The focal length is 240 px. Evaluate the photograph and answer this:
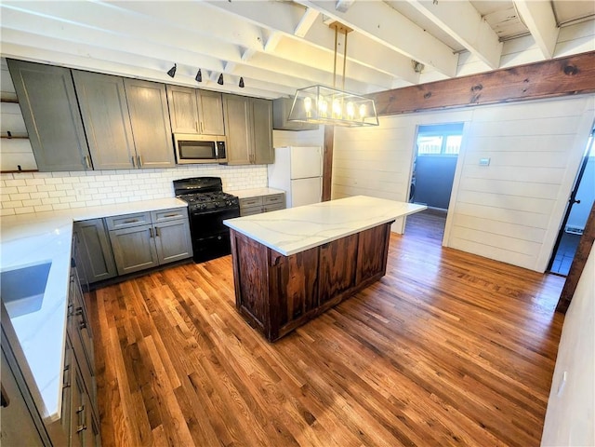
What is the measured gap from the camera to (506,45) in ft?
9.07

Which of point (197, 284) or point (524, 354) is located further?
point (197, 284)

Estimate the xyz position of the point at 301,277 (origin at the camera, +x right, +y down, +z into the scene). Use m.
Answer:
(0.04, 0.47, 2.14)

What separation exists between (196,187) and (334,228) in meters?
2.59

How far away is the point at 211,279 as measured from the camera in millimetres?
3070

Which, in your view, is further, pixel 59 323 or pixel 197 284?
pixel 197 284

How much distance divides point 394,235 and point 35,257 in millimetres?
4726

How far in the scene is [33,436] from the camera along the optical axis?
630 mm

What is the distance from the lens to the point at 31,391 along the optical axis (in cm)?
64

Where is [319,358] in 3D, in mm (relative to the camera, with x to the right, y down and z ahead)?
(174, 1069, 1938)

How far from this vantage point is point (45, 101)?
2436 millimetres

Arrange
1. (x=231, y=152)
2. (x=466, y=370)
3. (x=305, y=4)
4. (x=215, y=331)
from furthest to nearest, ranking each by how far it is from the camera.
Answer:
(x=231, y=152), (x=215, y=331), (x=466, y=370), (x=305, y=4)

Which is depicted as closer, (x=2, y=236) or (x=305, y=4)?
(x=305, y=4)

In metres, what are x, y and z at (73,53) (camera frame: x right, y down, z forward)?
(-1.99, -1.51, 2.17)

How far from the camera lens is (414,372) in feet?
5.97

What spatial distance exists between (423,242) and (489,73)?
2531 mm

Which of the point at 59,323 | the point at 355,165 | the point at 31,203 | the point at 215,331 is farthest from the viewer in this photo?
the point at 355,165

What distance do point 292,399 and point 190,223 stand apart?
2.52m

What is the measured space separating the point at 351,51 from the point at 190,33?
1.47 m

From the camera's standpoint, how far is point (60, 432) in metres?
0.78

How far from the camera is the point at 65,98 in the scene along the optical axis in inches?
99.5

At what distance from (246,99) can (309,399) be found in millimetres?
3895

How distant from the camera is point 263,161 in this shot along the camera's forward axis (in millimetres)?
4230
